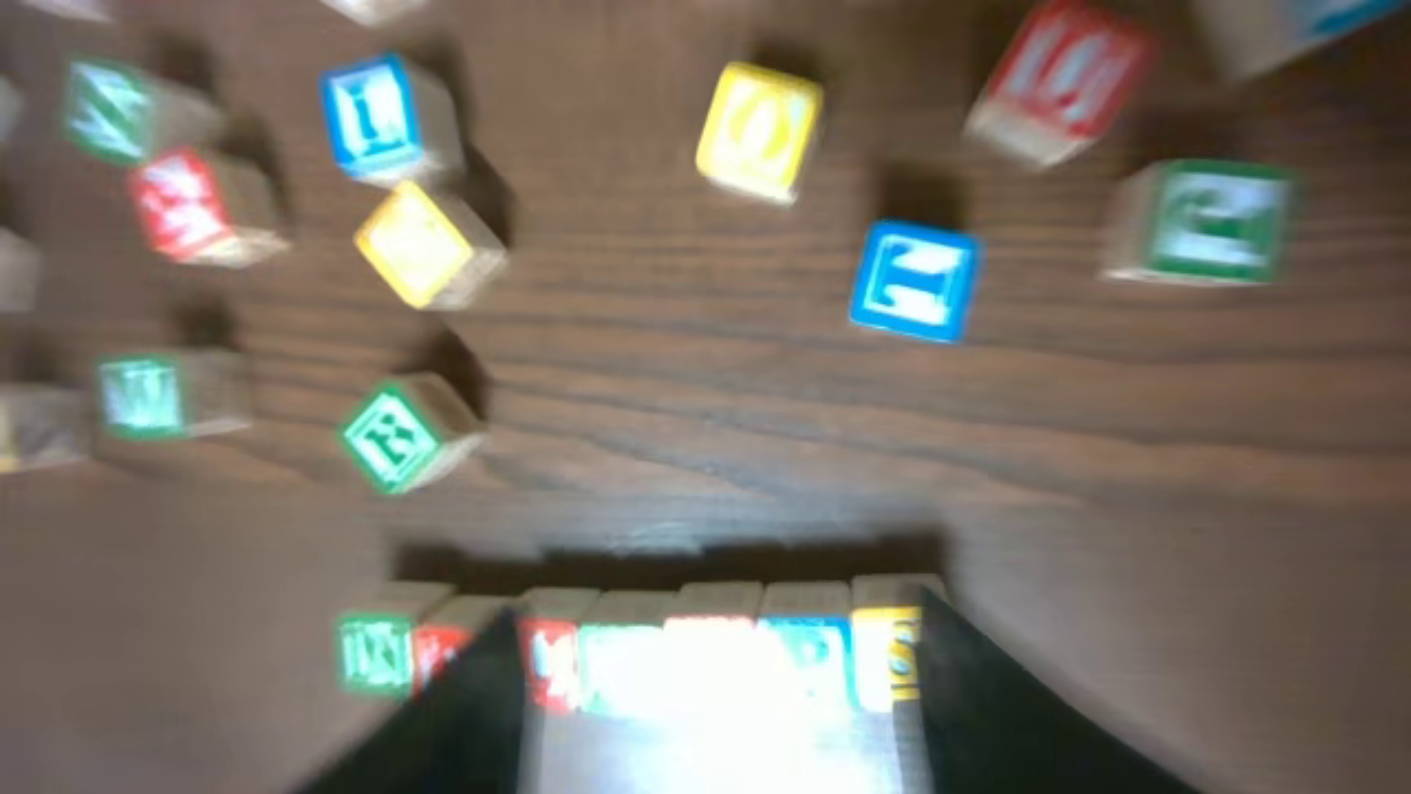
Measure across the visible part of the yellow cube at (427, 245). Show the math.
Real size ≈ 4.1 cm
Edges: (384, 202), (475, 293)
Apparent size = √((475 − 384)² + (293 − 202)²) = 129 px
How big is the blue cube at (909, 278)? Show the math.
Real size ≈ 3.2 cm
Edges: (860, 267), (971, 293)
Apparent size = √((971 − 860)² + (293 − 267)²) = 114 px
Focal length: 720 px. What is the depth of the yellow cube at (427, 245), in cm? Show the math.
Distance = focal length × real size / apparent size = 720 × 4.1 / 129 = 22.9 cm
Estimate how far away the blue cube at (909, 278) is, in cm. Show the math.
Distance = focal length × real size / apparent size = 720 × 3.2 / 114 = 20.2 cm
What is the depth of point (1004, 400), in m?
0.233
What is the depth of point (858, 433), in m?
0.243
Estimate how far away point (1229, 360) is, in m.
0.218
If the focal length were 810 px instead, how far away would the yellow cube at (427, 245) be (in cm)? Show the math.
Distance = focal length × real size / apparent size = 810 × 4.1 / 129 = 25.7 cm
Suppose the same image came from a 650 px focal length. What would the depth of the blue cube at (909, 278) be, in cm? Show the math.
Distance = focal length × real size / apparent size = 650 × 3.2 / 114 = 18.2 cm
